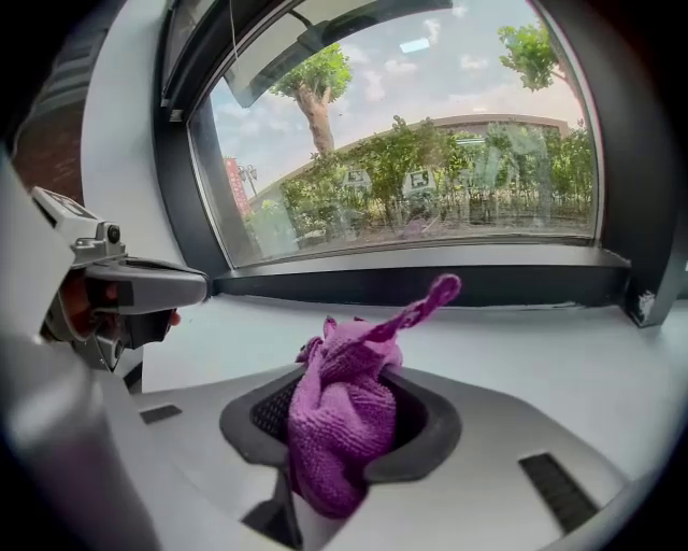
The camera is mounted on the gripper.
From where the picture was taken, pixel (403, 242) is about 228 millimetres away.
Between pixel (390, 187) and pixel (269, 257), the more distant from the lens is pixel (269, 257).
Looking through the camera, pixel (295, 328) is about 208 millimetres away.
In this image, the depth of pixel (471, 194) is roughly 164 millimetres.
